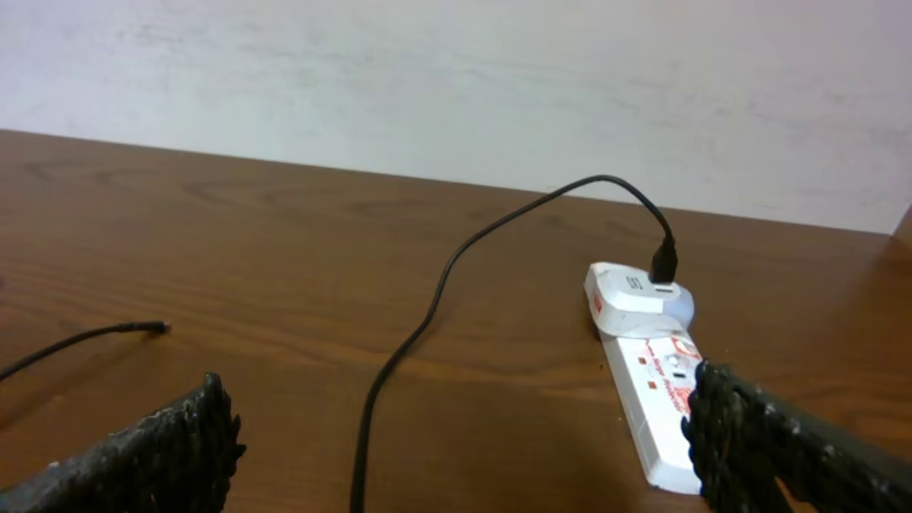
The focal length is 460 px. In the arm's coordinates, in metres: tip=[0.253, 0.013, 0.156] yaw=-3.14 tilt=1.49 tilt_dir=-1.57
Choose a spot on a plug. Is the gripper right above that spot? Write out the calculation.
Plug: at (637, 294)
Spot straight below the gripper: below the image
Offset right in the image ≈ 0.145 m
Offset up in the image ≈ 0.220 m
Image right, in the arm's axes = (cos(yaw), sin(yaw)) = (cos(-3.14), sin(-3.14)) = (-1.000, -0.002)
Image up, in the arm's axes = (-sin(yaw), cos(yaw)) = (0.002, -1.000)
Move = offset right × image right + offset up × image up = 0.145 × (-1.000, -0.002) + 0.220 × (0.002, -1.000) = (-0.145, -0.220) m
Target = tip + move = (0.253, 0.013) + (-0.145, -0.220) = (0.108, -0.207) m
Length of the move = √((-0.145)² + (-0.220)²) = 0.263 m
Lined up (within 0.02 m)? 0.263 ≥ 0.02, so no
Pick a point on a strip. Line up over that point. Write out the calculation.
Strip: at (656, 392)
Spot straight below the gripper: below the image
Offset right in the image ≈ 0.145 m
Offset up in the image ≈ 0.156 m
Image right, in the arm's axes = (cos(yaw), sin(yaw)) = (cos(-3.14), sin(-3.14)) = (-1.000, -0.002)
Image up, in the arm's axes = (-sin(yaw), cos(yaw)) = (0.002, -1.000)
Move = offset right × image right + offset up × image up = 0.145 × (-1.000, -0.002) + 0.156 × (0.002, -1.000) = (-0.145, -0.156) m
Target = tip + move = (0.253, 0.013) + (-0.145, -0.156) = (0.108, -0.143) m
Length of the move = √((-0.145)² + (-0.156)²) = 0.213 m
Lined up before the move (within 0.02 m)? 0.213 ≥ 0.02, so no
